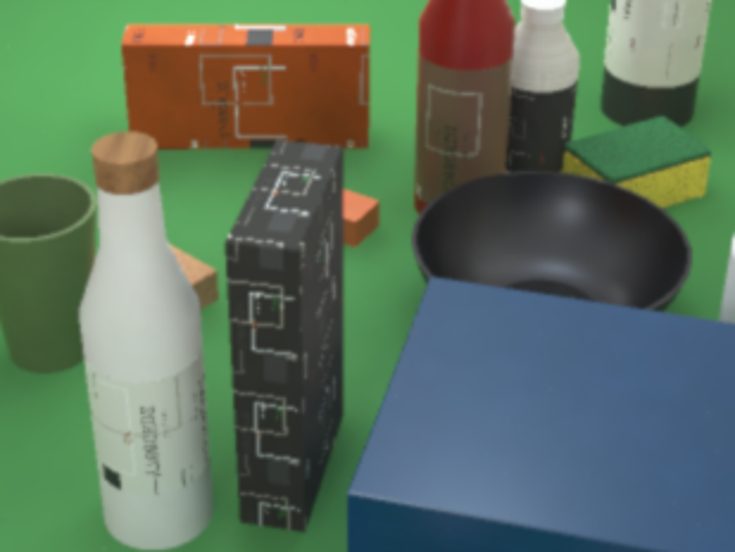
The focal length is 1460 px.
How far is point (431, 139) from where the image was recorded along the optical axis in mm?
1013

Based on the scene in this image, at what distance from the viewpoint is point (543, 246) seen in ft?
3.276

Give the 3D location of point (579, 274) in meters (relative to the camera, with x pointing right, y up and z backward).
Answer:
(0.143, 0.001, -0.987)

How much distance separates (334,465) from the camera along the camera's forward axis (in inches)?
33.04

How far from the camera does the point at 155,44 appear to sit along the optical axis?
3.550 feet

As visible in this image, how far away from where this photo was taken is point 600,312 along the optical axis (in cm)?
79.4

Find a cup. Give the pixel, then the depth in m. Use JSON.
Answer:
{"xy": [36, 267], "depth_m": 0.849}

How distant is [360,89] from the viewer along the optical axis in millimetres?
1106

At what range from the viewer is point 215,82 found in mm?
1100

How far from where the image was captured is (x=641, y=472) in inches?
27.18
